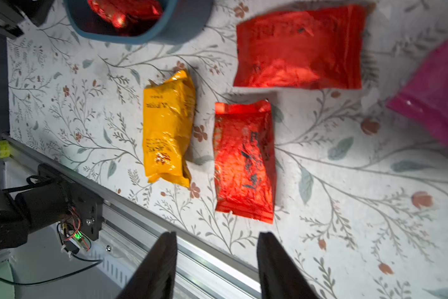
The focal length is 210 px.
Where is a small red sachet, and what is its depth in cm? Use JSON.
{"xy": [243, 135], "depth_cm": 18.7}
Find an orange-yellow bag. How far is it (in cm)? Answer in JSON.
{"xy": [170, 97], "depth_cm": 20.7}
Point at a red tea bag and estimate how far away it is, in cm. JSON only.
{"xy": [124, 5], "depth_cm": 21.8}
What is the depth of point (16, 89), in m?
0.456
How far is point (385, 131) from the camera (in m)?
0.158
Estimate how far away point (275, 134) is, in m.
0.198
